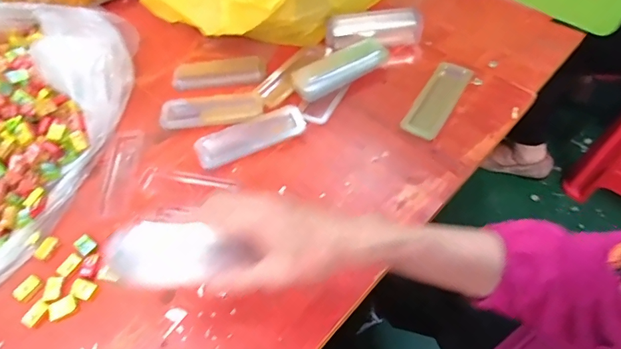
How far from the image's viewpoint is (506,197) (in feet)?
4.217

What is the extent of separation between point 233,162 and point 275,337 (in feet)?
0.732

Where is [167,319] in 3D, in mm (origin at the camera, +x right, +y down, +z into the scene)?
(-146, 149, 441)

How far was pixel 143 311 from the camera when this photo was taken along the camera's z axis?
1.461ft

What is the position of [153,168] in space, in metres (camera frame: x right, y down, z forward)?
(-0.199, -0.007, 0.545)

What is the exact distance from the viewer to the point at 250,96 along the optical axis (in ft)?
1.948

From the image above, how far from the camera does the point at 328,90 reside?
580 mm

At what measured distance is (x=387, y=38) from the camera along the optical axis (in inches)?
25.08

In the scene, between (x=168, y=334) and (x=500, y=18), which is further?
(x=500, y=18)

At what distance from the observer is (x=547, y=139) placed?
1.548m

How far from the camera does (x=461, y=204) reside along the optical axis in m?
1.318

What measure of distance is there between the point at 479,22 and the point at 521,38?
6.8 centimetres

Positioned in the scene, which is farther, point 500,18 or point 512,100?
point 500,18

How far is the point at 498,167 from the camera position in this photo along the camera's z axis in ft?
4.216

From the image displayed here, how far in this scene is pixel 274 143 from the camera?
560 millimetres

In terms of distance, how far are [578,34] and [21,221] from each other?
0.786m

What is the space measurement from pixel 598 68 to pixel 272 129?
76.0 centimetres

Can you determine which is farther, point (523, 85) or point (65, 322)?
point (523, 85)

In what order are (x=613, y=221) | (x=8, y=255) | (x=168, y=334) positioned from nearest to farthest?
(x=168, y=334) → (x=8, y=255) → (x=613, y=221)

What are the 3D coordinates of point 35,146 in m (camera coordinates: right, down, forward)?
(-0.345, -0.036, 0.541)

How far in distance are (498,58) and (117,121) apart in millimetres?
552

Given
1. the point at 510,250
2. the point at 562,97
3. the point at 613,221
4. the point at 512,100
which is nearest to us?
the point at 510,250

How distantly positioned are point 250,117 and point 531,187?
101.1cm
